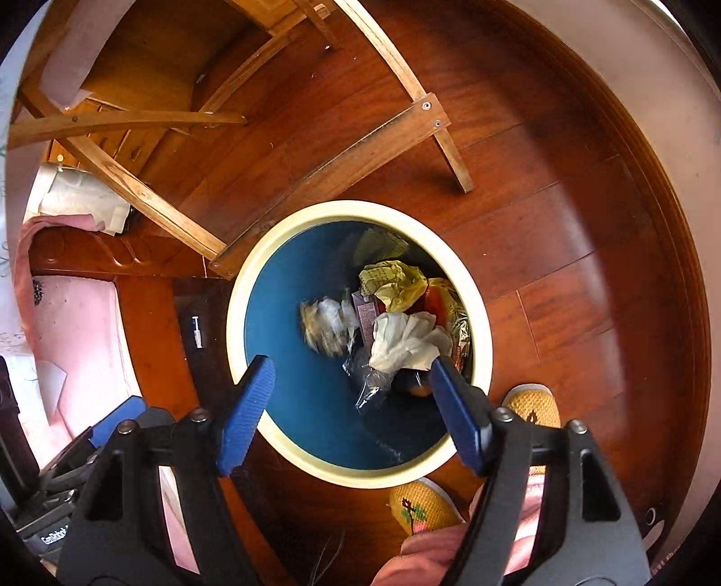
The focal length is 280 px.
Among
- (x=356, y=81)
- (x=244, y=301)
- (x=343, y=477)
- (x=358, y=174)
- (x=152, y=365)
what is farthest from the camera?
(x=356, y=81)

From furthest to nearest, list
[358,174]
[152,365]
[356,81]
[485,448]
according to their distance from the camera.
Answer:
1. [356,81]
2. [152,365]
3. [358,174]
4. [485,448]

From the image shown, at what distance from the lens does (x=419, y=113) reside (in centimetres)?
28.8

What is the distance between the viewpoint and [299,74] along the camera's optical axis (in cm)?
64.3

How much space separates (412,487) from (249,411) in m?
0.48

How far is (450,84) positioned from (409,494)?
806mm

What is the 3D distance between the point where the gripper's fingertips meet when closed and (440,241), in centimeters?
11.6

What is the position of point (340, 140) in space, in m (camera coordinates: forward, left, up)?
(0.561, 0.028, 0.319)

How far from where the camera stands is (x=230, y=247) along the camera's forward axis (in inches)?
15.17

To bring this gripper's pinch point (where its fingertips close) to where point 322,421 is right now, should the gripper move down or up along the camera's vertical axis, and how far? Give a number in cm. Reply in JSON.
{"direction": "down", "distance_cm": 12.2}

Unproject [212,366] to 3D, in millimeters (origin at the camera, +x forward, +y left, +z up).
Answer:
(657, 381, -223)

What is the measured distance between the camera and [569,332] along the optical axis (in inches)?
13.44

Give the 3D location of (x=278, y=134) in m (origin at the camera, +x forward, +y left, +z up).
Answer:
(0.650, 0.201, 0.400)

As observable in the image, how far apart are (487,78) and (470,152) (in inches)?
7.97

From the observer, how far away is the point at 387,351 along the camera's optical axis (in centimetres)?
36.0

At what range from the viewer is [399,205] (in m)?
0.48

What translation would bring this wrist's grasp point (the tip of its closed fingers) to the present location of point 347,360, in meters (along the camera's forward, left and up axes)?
(0.283, 0.010, -0.081)

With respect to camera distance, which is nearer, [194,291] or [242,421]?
[242,421]

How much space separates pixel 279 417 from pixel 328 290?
179 mm

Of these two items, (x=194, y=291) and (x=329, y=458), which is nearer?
(x=329, y=458)

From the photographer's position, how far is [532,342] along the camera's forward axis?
0.37m

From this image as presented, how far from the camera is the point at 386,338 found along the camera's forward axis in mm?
359

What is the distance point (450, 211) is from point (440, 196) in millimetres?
32

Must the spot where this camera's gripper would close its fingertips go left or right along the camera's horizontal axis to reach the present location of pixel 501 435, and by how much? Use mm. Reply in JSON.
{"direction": "right", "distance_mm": 40}

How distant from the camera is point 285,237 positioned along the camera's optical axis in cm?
24.3

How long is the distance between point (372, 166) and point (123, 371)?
51.6cm

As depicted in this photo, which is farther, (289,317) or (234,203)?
(234,203)
